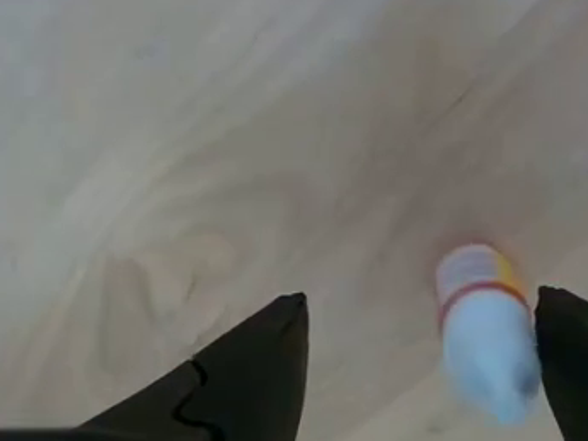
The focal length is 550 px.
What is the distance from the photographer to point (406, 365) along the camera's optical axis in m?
0.135

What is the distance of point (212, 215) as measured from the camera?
130 millimetres

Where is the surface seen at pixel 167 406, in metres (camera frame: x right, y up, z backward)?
(-0.014, -0.021, -0.065)

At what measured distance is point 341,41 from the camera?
112mm

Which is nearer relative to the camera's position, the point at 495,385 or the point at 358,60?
the point at 495,385

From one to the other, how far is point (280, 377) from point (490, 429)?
81mm

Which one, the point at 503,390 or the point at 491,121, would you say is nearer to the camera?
the point at 503,390

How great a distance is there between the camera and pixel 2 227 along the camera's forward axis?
0.140m

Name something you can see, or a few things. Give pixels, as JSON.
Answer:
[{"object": "orange band", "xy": [481, 292]}]

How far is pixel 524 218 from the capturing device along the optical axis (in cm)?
11.7

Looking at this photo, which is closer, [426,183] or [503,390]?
[503,390]

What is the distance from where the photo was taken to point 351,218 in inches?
4.89

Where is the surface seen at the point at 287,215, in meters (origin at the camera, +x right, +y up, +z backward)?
(-0.001, 0.001, -0.127)

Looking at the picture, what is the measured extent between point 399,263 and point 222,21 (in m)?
0.065

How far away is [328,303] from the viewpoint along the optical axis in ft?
0.435

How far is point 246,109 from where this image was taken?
0.394 ft

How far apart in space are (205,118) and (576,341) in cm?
8.6
